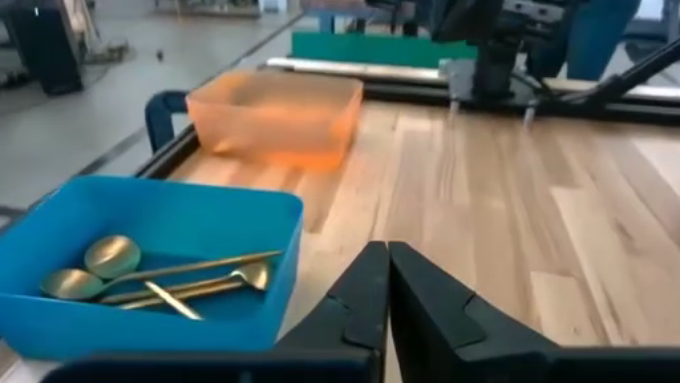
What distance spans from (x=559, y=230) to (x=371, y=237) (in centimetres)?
17.6

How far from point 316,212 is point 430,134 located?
0.22 meters

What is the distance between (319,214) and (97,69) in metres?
3.74

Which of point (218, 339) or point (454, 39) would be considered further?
point (454, 39)

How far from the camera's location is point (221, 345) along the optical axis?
23.4 cm

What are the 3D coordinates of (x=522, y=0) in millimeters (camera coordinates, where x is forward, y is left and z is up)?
(360, -156, 163)

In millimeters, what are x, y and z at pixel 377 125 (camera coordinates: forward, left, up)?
(584, -52, 89)

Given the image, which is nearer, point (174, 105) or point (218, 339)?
point (218, 339)

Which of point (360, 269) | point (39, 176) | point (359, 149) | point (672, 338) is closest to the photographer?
point (360, 269)

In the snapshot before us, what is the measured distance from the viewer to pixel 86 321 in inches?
9.39

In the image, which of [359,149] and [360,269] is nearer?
[360,269]

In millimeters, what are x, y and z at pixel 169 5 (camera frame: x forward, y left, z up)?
(5264, 2086, 2269)

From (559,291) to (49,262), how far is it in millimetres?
388

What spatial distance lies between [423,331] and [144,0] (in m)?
6.21

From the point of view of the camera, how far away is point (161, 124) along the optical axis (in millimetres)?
571

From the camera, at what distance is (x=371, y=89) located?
0.66 m

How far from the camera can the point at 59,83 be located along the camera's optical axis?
121.28 inches

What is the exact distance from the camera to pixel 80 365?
1.36 inches

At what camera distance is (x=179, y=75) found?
3.36 metres

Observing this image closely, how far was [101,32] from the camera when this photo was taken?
4406 mm

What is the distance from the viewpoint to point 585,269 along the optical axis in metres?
0.35

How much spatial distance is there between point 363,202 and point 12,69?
154.48 inches

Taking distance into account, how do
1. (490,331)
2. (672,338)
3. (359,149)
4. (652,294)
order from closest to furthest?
(490,331)
(672,338)
(652,294)
(359,149)
